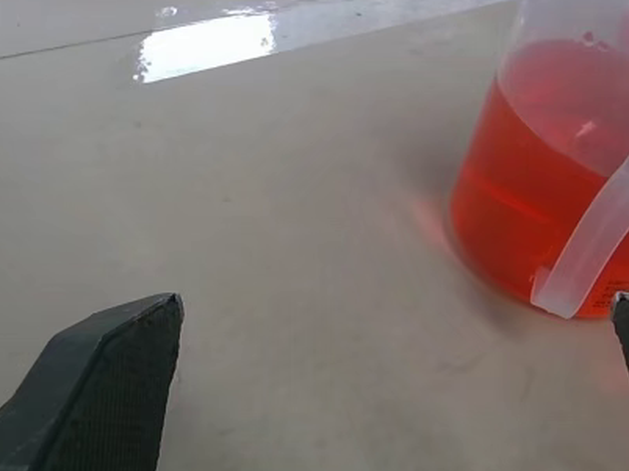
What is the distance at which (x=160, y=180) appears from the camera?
0.618ft

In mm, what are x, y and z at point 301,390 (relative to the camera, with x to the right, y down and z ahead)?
(-3, 37, 145)

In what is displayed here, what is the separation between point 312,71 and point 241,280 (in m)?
0.108

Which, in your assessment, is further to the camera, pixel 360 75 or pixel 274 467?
pixel 360 75

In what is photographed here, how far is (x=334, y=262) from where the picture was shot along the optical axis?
0.572 ft

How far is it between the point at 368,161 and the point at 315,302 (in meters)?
0.063

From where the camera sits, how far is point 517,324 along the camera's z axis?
0.542 feet

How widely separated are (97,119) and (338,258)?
9.4 cm

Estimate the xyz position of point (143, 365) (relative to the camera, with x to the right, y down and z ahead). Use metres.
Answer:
(-0.023, 0.017, 0.082)

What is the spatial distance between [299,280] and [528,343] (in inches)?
2.50

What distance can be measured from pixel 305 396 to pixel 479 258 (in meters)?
0.069

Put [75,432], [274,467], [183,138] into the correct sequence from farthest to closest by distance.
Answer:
1. [183,138]
2. [274,467]
3. [75,432]

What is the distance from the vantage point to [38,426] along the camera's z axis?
0.062 m

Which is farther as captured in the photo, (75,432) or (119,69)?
(119,69)

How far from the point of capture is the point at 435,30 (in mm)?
274

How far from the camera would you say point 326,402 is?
5.64 inches

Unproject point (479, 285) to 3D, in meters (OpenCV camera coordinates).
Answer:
(0.047, 0.015, 0.174)

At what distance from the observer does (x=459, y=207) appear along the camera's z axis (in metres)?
0.185

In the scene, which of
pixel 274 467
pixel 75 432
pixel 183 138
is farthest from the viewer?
pixel 183 138

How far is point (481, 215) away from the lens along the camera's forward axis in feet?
0.569

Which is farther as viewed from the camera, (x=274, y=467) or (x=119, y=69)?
(x=119, y=69)

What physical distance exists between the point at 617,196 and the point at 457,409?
0.061 meters

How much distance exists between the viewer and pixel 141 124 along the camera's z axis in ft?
0.676
